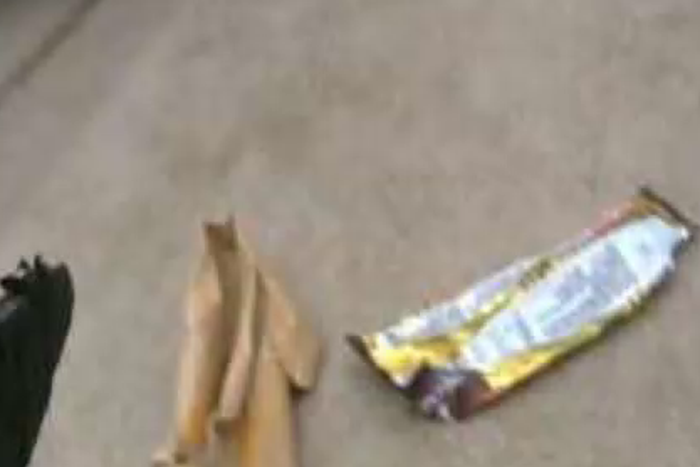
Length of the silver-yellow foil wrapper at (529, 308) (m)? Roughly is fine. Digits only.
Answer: 0.19
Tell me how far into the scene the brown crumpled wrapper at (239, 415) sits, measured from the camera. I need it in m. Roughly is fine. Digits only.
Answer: 0.43
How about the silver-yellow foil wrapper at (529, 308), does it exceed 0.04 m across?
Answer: yes
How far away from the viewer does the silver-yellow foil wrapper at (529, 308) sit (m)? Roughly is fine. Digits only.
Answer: 0.47
